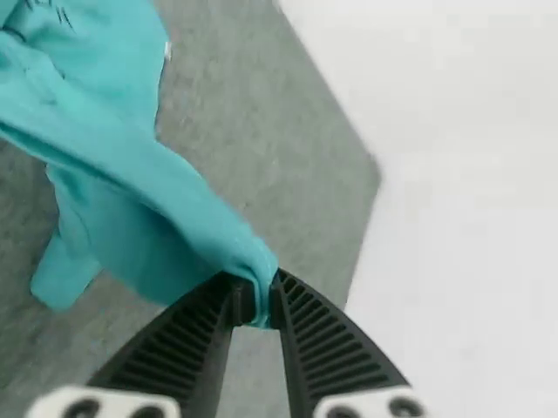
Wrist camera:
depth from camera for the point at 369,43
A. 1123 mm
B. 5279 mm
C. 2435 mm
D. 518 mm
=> D
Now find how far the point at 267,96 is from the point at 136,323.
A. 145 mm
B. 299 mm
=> B
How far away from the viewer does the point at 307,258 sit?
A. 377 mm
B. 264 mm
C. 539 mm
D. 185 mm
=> C
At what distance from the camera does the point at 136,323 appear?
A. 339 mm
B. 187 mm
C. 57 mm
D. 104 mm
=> A
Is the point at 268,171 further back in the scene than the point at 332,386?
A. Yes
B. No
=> A
